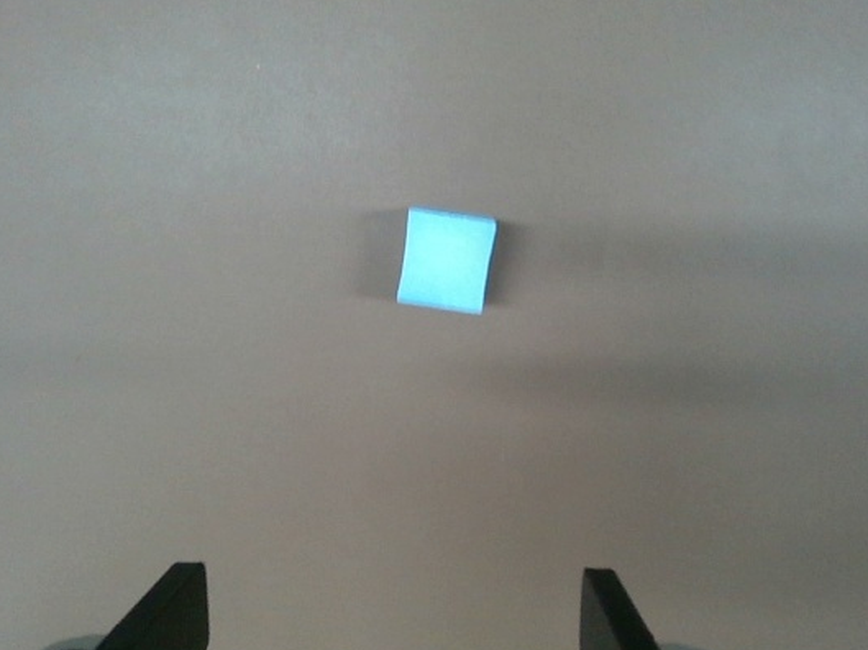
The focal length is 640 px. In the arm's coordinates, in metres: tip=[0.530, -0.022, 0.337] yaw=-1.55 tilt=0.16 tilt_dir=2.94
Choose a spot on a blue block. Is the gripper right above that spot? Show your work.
Blue block: pixel (447, 245)
Going straight down, the gripper lands at: (437, 335)
Gap right in the image ≈ 0.011 m
Gap up in the image ≈ 0.073 m
Image right, in the arm's axes = (cos(yaw), sin(yaw)) = (cos(-1.55), sin(-1.55)) = (0.021, -1.000)
Image up, in the arm's axes = (-sin(yaw), cos(yaw)) = (1.000, 0.021)
Move = gap right × image right + gap up × image up = 0.011 × (0.021, -1.000) + 0.073 × (1.000, 0.021) = (0.073, -0.009) m
Goal = tip + move = (0.530, -0.022) + (0.073, -0.009) = (0.603, -0.031) m
Distance to move = √(0.073² + (-0.009)²) = 0.074 m
Lined up (within 0.02 m)? 0.074 ≥ 0.02, so no
